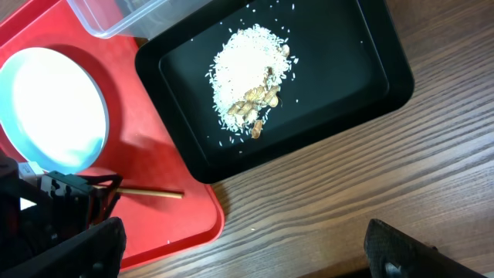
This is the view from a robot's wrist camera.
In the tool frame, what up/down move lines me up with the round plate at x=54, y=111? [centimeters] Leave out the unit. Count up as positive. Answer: -4.7
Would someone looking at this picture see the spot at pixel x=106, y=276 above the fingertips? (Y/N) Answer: N
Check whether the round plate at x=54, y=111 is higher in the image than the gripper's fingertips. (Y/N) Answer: Y
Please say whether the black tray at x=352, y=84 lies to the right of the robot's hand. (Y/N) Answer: Y
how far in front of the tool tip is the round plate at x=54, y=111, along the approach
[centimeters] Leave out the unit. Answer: 28.4
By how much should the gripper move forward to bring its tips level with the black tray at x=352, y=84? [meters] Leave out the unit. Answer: 0.220
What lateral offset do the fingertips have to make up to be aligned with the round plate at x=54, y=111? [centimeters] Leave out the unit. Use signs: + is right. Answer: -29.0
